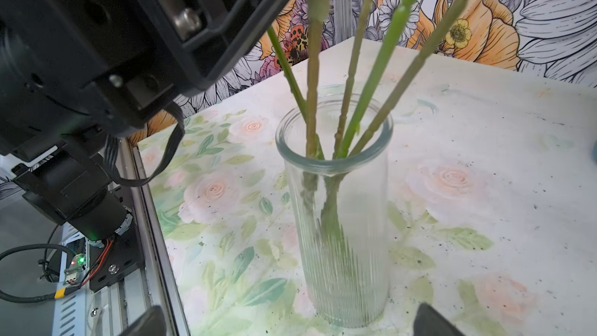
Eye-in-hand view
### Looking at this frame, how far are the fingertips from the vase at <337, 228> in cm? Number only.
7.8

